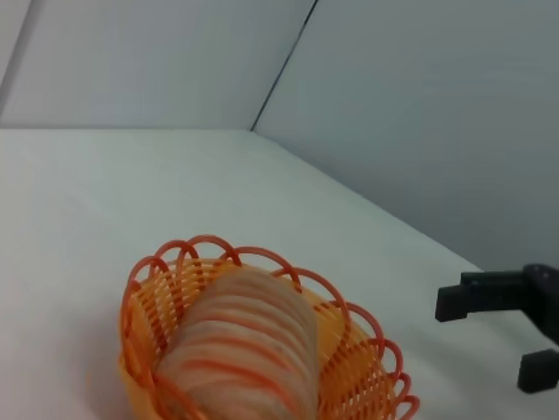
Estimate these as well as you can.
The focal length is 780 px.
Question: What's the range from the camera to the basket at <367, 406>? (in cm) Roughly is fine.
Answer: 37 cm

Question: How much farther off is the point at <216, 119> than the point at <3, 419>? (in cm) Roughly is fine.
Answer: 51 cm

Question: Camera-to-point at <335, 94> range? (in cm) Roughly is fine.
Answer: 85 cm

Question: How far is the point at <386, 126> from me, looking through this camera? (in cm) Roughly is fine.
Answer: 84 cm

Question: The point at <433, 261> is how far from the camera? (in cm) Roughly is fine.
Answer: 76 cm

Question: I want the depth gap: how far behind the point at <242, 387> is the point at <425, 73>? (in cm) Roughly is fine.
Answer: 50 cm

